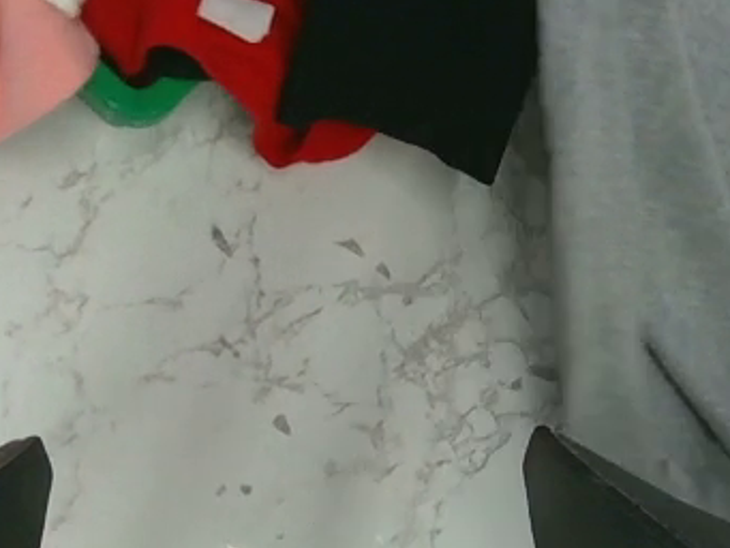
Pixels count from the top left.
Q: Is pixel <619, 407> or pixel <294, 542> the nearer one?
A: pixel <294, 542>
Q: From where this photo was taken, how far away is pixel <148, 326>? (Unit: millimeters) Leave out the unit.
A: 362
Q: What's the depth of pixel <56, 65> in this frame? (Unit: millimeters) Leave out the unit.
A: 287
